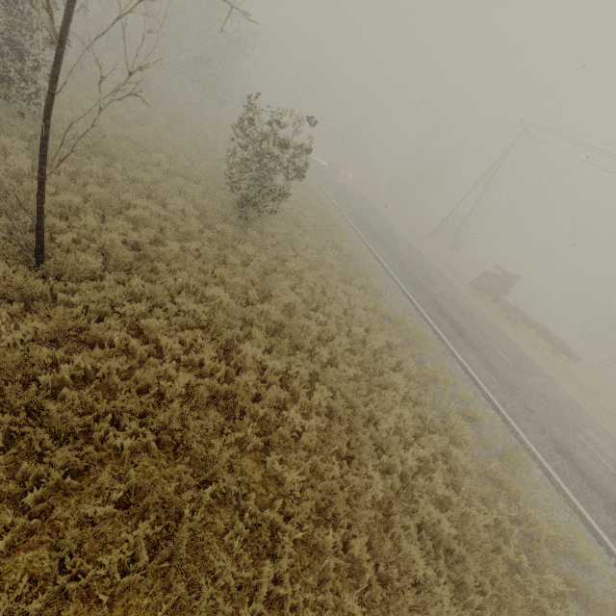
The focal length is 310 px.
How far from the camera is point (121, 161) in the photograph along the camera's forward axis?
12781 mm

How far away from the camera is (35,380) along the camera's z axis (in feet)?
16.8

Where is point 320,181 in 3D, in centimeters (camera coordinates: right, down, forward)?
(117, -1229, 2991)

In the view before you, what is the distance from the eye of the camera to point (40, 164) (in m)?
5.57

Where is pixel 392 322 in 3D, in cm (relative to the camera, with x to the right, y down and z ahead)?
(344, 61, 1259)

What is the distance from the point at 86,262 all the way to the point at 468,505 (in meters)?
10.4

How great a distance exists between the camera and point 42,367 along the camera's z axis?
527 centimetres

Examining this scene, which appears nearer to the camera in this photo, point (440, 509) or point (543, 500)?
point (440, 509)

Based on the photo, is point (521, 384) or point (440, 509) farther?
point (521, 384)

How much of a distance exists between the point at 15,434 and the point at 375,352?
8.96 metres

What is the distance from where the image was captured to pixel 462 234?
3359 centimetres

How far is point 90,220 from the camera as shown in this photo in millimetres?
8203

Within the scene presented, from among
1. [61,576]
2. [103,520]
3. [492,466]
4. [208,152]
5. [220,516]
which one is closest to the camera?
[61,576]

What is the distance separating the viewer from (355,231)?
21281 millimetres

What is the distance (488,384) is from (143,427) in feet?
38.3

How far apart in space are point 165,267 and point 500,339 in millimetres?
16431

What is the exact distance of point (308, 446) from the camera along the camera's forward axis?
20.8 ft

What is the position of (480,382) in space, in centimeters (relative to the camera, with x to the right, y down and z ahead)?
(649, 280, 1157)

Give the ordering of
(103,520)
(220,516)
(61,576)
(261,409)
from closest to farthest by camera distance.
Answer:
(61,576), (103,520), (220,516), (261,409)

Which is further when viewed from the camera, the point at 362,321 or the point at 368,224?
the point at 368,224

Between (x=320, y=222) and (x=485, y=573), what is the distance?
657 inches
